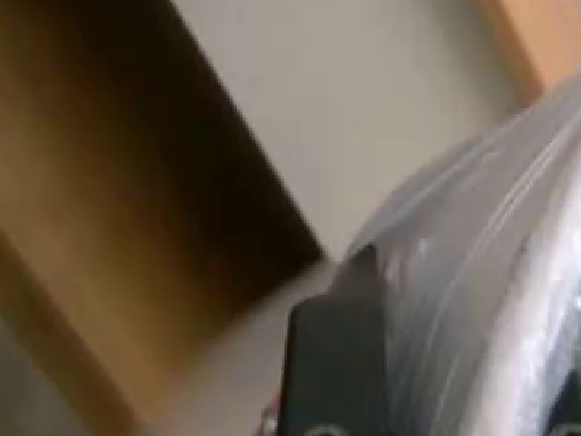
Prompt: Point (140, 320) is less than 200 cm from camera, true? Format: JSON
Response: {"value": true}

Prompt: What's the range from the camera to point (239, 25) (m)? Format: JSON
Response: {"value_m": 0.428}

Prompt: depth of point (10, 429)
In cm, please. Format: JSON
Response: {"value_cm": 58.1}

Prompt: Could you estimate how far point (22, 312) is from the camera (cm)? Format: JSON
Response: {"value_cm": 59.7}

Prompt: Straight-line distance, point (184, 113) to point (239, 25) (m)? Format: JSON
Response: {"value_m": 0.361}

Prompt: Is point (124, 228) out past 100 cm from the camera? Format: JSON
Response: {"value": false}

